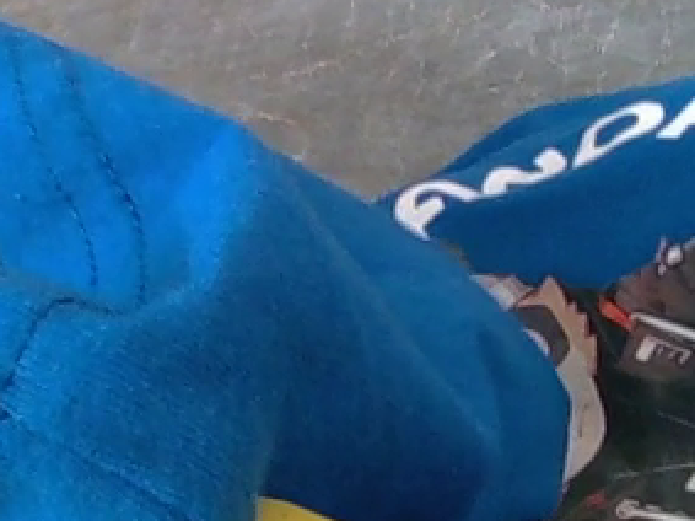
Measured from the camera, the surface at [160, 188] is 10.8 centimetres away.
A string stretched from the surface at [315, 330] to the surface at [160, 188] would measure 2.7 centimetres.
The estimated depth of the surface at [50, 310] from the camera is 6.8 centimetres.
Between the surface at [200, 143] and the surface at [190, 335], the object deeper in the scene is the surface at [200, 143].
